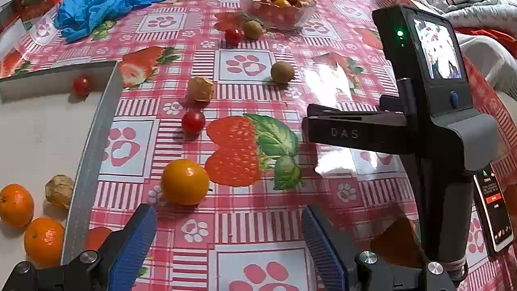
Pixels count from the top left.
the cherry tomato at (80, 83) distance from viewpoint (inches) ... 9.3
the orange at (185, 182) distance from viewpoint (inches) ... 6.5
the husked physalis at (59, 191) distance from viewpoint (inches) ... 6.2
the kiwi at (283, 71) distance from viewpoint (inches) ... 10.2
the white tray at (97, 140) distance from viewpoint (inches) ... 7.7
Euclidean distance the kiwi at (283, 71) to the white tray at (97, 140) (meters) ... 0.199
